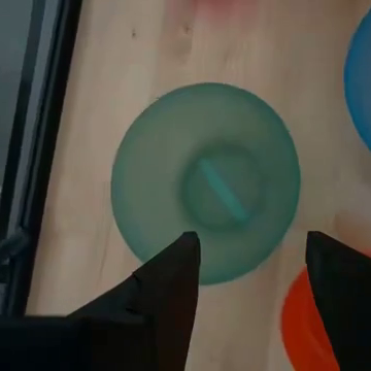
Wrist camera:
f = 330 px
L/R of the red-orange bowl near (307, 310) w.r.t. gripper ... right
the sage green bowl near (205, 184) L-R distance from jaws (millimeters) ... 33 to the left
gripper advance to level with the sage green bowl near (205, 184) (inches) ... 9.0
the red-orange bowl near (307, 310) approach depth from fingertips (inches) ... 5.7
